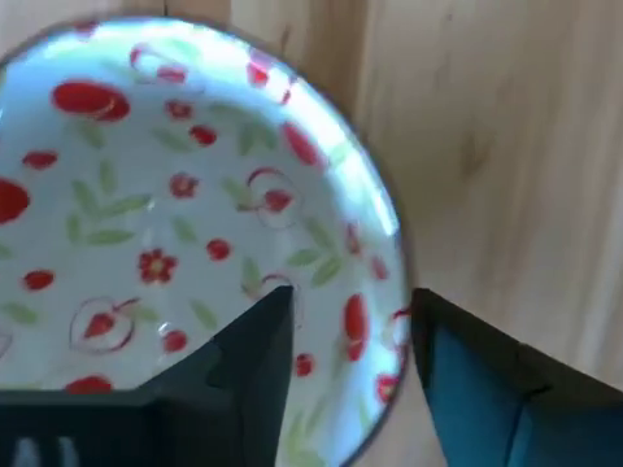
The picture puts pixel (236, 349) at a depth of 70 mm.
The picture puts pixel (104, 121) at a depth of 148 mm.
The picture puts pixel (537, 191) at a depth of 129 mm.
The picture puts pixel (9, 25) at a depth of 154 mm.
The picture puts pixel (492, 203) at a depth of 132 mm.
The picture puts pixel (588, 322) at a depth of 133 mm.
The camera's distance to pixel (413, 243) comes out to 139 mm.
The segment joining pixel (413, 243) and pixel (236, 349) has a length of 85 mm.
